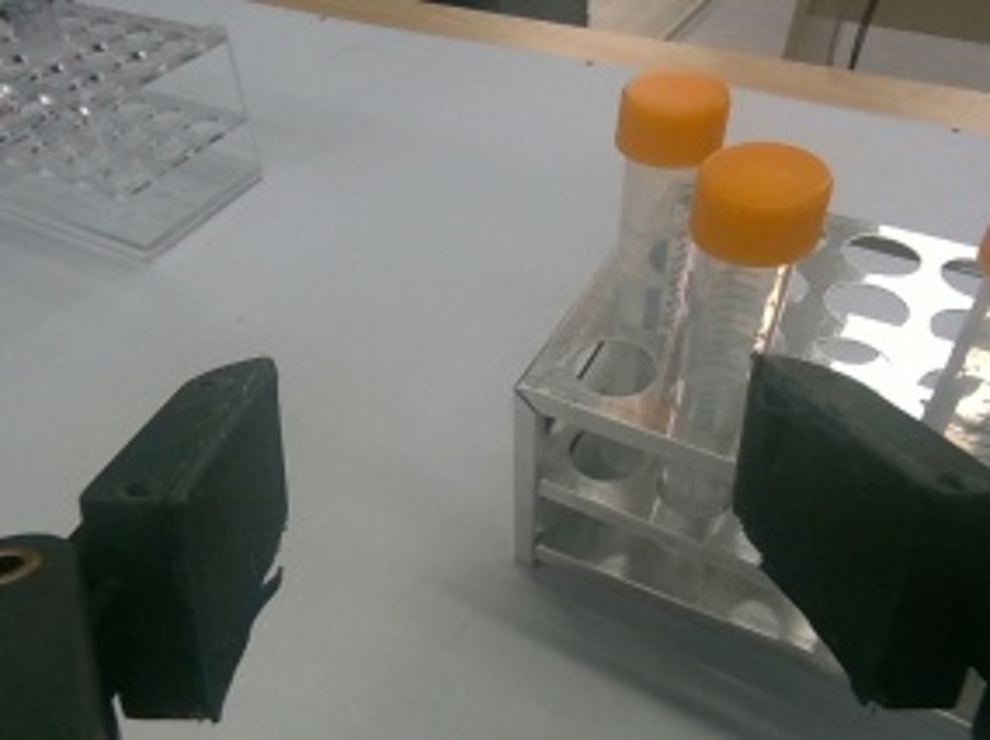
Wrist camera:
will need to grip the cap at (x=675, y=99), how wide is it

19 millimeters

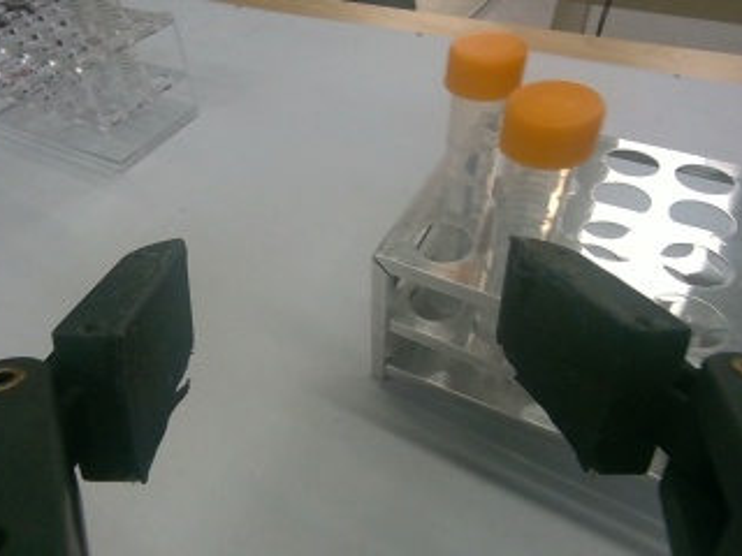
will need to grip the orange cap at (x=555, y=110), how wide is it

20 millimeters

